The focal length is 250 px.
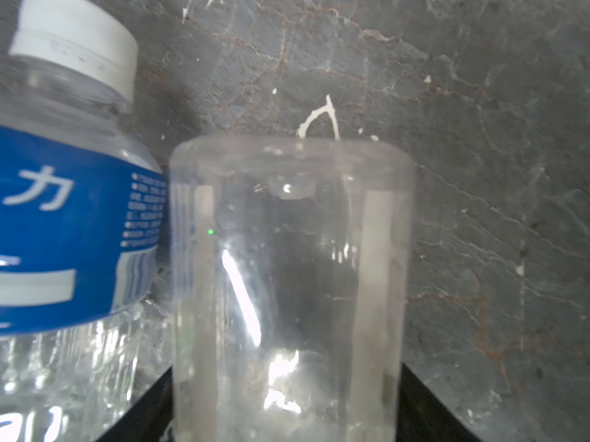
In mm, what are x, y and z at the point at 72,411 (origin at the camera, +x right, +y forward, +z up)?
(-110, 120, -88)

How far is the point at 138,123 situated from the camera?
11.6 centimetres

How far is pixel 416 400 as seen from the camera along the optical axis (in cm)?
6.9

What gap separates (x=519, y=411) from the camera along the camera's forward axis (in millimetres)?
120

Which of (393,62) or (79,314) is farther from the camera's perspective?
(393,62)

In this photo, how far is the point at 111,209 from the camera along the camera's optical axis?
7.1 centimetres

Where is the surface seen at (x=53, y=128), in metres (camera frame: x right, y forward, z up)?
(-0.063, 0.063, 0.023)

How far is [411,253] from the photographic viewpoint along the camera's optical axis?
0.386 ft

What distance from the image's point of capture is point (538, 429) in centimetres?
12.1

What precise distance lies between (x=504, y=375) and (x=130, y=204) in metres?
0.173

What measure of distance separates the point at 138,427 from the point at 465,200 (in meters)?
0.142

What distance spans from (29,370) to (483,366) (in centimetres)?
22.1

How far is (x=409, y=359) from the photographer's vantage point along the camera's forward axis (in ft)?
0.392

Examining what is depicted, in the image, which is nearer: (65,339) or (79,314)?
(79,314)

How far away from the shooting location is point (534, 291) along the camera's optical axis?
118 mm

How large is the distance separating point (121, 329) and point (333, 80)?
0.492 feet

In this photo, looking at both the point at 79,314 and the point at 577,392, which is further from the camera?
the point at 577,392
